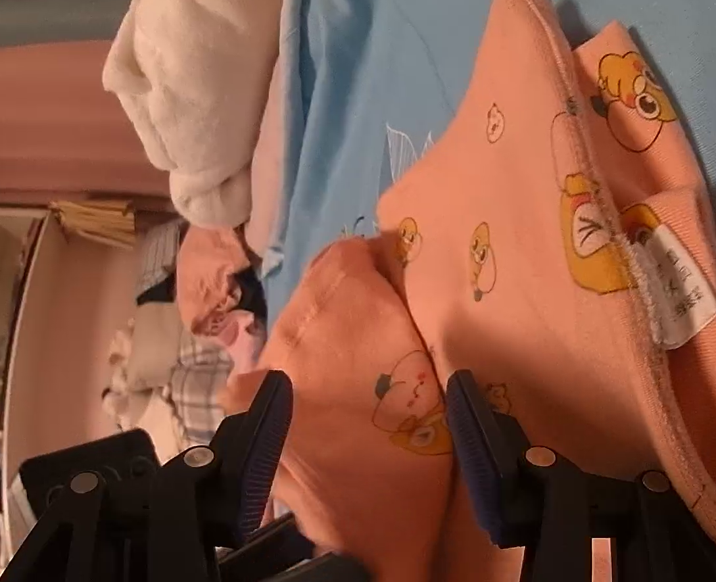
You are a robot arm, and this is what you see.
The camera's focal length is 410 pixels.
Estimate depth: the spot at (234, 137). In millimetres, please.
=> 443
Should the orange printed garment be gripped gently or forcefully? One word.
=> Gently
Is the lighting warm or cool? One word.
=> Warm
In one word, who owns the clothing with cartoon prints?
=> Unknown
